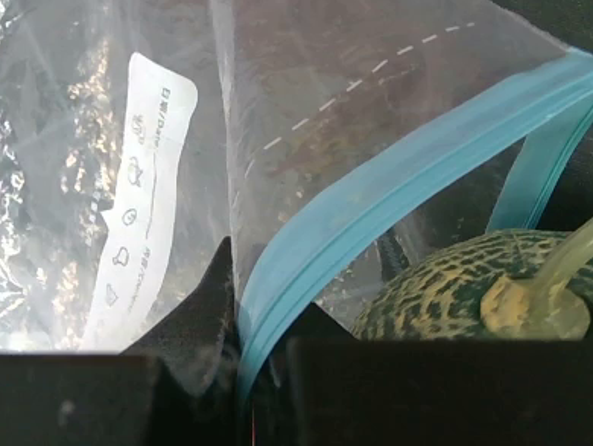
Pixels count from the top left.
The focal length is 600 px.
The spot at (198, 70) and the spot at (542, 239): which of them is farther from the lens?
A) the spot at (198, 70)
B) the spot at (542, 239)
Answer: A
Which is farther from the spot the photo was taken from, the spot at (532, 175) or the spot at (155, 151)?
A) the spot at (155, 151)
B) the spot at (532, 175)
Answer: A
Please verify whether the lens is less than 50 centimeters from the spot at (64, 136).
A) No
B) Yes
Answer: B
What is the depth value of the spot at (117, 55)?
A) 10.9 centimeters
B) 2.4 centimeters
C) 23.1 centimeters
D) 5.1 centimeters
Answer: C
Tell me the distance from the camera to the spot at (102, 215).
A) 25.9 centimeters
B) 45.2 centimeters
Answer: A
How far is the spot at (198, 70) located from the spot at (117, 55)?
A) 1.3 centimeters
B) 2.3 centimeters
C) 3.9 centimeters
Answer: C
